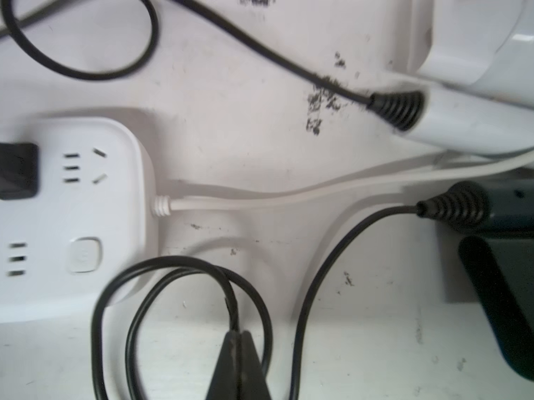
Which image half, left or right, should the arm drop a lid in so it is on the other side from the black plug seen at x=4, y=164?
right
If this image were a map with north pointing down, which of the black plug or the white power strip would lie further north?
the white power strip
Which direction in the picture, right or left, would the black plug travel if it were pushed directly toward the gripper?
right
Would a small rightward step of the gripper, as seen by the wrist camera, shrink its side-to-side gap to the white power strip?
no
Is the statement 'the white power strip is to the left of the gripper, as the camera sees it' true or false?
true
